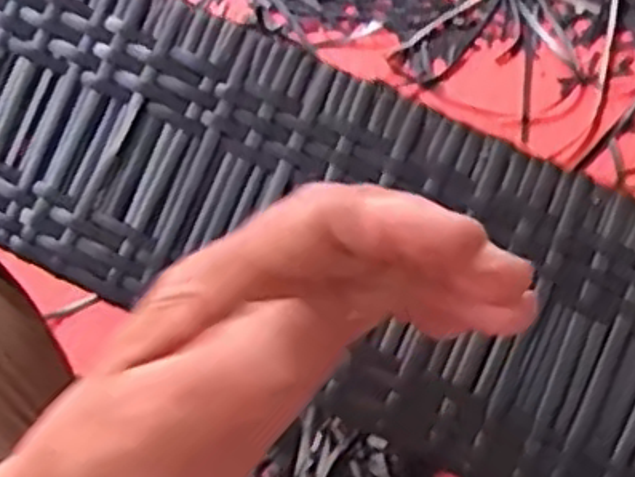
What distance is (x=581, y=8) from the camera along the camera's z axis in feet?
4.047

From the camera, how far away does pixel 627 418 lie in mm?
498

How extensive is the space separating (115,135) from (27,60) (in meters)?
0.077

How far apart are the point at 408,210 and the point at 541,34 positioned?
106.1 centimetres

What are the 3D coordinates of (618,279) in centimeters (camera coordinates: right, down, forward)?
(16.7, 2.3, 50.0)

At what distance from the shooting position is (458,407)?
517 millimetres

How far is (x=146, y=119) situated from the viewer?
0.570 m

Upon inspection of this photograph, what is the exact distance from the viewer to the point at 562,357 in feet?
1.661

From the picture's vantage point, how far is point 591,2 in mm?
1237

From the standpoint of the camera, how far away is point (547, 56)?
1209 millimetres

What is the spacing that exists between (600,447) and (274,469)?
502mm

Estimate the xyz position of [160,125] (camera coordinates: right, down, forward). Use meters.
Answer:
(-0.095, -0.069, 0.568)

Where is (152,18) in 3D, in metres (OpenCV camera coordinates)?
(-0.100, -0.134, 0.568)

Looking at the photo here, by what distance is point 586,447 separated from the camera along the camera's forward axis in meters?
0.502

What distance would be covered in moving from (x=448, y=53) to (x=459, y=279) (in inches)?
39.71

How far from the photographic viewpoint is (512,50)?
3.976ft
